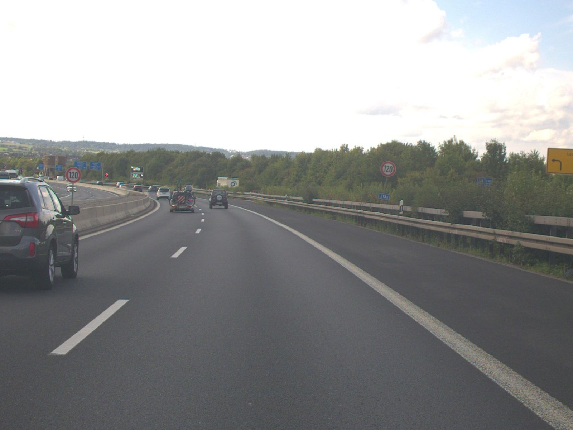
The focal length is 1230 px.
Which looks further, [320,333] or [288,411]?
[320,333]

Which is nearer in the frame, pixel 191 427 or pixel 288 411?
pixel 191 427

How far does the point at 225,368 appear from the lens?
35.5 feet

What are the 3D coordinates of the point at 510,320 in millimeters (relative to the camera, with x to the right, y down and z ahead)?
(2792, 1307, 15312)

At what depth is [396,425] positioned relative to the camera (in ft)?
26.8

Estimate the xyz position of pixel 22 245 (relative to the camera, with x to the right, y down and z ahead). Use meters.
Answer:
(-3.61, 0.42, 16.75)

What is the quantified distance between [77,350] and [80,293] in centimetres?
690

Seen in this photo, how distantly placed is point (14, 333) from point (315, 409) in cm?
551

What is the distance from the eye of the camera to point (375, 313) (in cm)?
1577

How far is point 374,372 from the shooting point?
35.2ft

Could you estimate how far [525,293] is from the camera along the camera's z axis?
19457 mm

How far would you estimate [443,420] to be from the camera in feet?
27.8

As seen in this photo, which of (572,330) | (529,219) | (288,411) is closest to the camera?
(288,411)

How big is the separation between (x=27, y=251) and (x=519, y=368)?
25.3 feet

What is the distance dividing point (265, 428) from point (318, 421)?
0.45 metres

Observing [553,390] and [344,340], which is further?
[344,340]

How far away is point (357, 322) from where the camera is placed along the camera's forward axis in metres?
14.7

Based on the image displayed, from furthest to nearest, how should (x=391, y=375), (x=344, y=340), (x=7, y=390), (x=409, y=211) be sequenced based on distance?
(x=409, y=211) > (x=344, y=340) > (x=391, y=375) > (x=7, y=390)

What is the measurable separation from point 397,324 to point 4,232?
561 cm

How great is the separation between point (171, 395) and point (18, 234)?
790 cm

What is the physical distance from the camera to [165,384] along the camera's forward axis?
9917 mm

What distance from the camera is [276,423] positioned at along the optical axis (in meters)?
8.21

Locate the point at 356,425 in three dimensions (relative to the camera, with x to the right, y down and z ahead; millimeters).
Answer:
(472, 1402, 8232)
